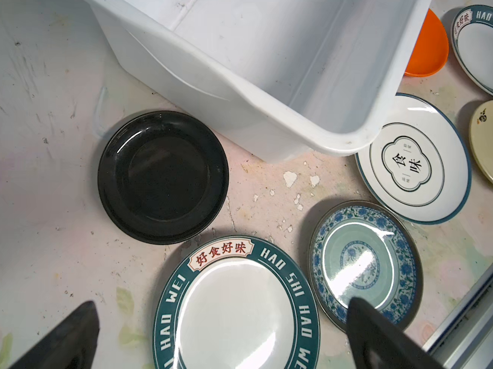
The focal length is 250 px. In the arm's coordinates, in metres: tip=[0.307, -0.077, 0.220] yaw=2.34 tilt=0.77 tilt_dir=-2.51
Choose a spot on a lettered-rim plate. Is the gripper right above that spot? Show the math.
Lettered-rim plate: pixel (254, 249)
Where the gripper would land: (193, 269)
Gap right in the image ≈ 0.071 m
Gap up in the image ≈ 0.019 m
Image right, in the arm's axes = (cos(yaw), sin(yaw)) = (cos(2.34), sin(2.34)) = (-0.696, 0.718)
Image up, in the arm's axes = (-sin(yaw), cos(yaw)) = (-0.718, -0.696)
Move = gap right * image right + gap up * image up = 0.071 * (-0.696, 0.718) + 0.019 * (-0.718, -0.696) = (-0.063, 0.038) m
New position = tip + move = (0.307, -0.077) + (-0.063, 0.038) = (0.244, -0.039) m
Distance to move = sqrt((-0.063)^2 + 0.038^2) = 0.074 m
Lined up (within 0.02 m)? 0.074 >= 0.02, so no
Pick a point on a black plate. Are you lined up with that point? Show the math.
Black plate: pixel (164, 164)
Where the gripper would land: (193, 269)
Gap right in the image ≈ -0.039 m
Gap up in the image ≈ 0.111 m
Image right, in the arm's axes = (cos(yaw), sin(yaw)) = (cos(2.34), sin(2.34)) = (-0.696, 0.718)
Image up, in the arm's axes = (-sin(yaw), cos(yaw)) = (-0.718, -0.696)
Move = gap right * image right + gap up * image up = -0.039 * (-0.696, 0.718) + 0.111 * (-0.718, -0.696) = (-0.053, -0.105) m
New position = tip + move = (0.307, -0.077) + (-0.053, -0.105) = (0.254, -0.182) m
Distance to move = sqrt((-0.053)^2 + (-0.105)^2) = 0.118 m
Lined up (within 0.02 m)? 0.118 >= 0.02, so no
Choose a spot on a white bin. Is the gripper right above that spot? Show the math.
White bin: pixel (262, 18)
Where the gripper would land: (193, 269)
Gap right in the image ≈ 0.096 m
Gap up in the image ≈ 0.335 m
Image right, in the arm's axes = (cos(yaw), sin(yaw)) = (cos(2.34), sin(2.34)) = (-0.696, 0.718)
Image up, in the arm's axes = (-sin(yaw), cos(yaw)) = (-0.718, -0.696)
Move = gap right * image right + gap up * image up = 0.096 * (-0.696, 0.718) + 0.335 * (-0.718, -0.696) = (-0.307, -0.164) m
New position = tip + move = (0.307, -0.077) + (-0.307, -0.164) = (0.000, -0.241) m
Distance to move = sqrt((-0.307)^2 + (-0.164)^2) = 0.348 m
Lined up (within 0.02 m)? 0.348 >= 0.02, so no
